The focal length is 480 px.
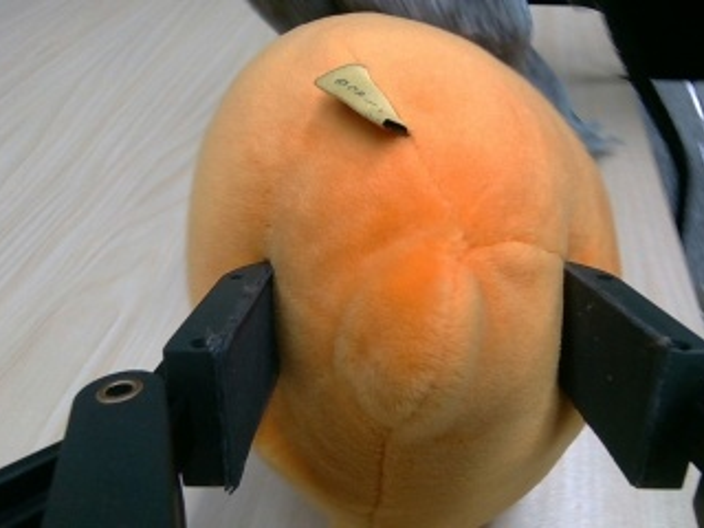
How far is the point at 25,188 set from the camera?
263 mm

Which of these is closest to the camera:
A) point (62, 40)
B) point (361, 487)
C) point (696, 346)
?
point (696, 346)

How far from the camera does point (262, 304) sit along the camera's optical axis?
0.271 feet

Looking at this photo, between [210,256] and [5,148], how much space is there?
0.268m

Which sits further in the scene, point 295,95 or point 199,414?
point 295,95

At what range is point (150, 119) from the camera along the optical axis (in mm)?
299

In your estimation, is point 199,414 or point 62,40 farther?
point 62,40

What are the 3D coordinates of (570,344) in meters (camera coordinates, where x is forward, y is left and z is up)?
(0.086, -0.040, -0.015)

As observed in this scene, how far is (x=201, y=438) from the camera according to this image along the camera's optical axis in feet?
0.221

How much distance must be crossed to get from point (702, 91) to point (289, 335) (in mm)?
1808

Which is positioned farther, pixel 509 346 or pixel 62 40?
pixel 62 40

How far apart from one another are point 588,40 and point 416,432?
356 mm

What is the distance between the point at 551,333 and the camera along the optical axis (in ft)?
0.276

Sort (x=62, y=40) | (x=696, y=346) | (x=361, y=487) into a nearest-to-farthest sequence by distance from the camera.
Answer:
(x=696, y=346)
(x=361, y=487)
(x=62, y=40)

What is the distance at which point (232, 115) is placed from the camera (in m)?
0.096

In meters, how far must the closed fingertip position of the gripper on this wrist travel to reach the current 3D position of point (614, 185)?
0.171

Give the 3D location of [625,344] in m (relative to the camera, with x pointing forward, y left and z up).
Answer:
(0.070, -0.041, -0.012)

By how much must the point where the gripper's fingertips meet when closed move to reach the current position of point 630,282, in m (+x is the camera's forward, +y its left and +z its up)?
(0.078, -0.100, 0.000)

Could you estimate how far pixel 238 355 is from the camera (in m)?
0.071

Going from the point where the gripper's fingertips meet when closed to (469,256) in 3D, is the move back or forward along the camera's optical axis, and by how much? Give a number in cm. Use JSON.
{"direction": "back", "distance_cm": 3.5}

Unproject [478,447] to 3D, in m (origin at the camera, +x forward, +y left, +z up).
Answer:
(0.080, -0.022, -0.031)

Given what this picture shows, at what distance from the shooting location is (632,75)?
300 millimetres

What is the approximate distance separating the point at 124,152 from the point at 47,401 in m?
0.154

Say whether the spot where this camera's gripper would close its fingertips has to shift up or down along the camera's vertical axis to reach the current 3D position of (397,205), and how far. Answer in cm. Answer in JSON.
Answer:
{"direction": "up", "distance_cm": 1.7}

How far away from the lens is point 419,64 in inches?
3.33
